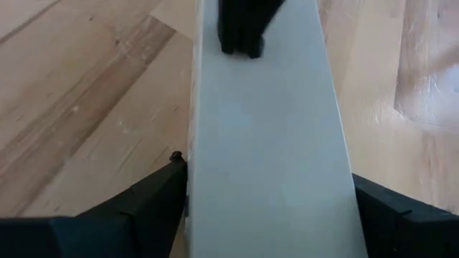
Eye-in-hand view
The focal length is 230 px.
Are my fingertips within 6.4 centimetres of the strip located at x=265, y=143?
yes
